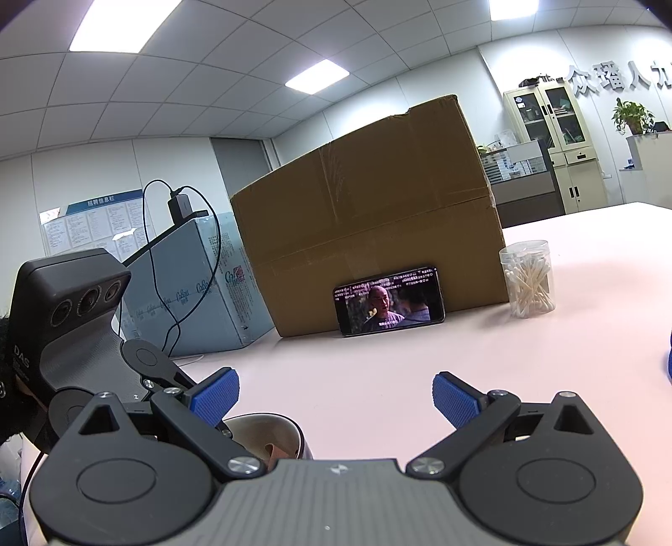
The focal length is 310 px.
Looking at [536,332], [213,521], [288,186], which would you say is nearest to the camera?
[213,521]

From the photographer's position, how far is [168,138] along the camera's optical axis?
9.430 ft

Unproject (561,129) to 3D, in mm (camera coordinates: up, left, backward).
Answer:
(1809, -2415, -2379)

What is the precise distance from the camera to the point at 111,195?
7.511ft

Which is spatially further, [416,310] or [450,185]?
[416,310]

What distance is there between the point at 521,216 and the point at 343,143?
1.794m

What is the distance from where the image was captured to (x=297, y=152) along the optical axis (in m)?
4.295

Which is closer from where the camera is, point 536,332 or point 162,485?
point 162,485

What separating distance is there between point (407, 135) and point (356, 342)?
28.5cm

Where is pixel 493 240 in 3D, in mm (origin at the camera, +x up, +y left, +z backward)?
(72, -193, -352)

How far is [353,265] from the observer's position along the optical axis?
45.7 centimetres

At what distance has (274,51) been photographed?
211.5 centimetres

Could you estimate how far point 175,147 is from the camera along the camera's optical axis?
9.755 feet

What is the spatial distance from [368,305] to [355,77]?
3793 millimetres

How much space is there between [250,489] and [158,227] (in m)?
3.318

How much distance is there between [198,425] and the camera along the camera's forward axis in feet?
0.219

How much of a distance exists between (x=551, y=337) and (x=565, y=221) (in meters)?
0.646

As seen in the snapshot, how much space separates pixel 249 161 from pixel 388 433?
14.643 ft

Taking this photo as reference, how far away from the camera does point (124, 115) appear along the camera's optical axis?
2.000m

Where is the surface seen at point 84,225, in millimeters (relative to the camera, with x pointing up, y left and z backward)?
(633, 2223, -2043)

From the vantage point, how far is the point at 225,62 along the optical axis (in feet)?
6.535

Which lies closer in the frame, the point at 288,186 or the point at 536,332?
the point at 536,332

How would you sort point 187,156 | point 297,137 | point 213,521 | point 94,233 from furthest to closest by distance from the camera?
point 297,137, point 187,156, point 94,233, point 213,521
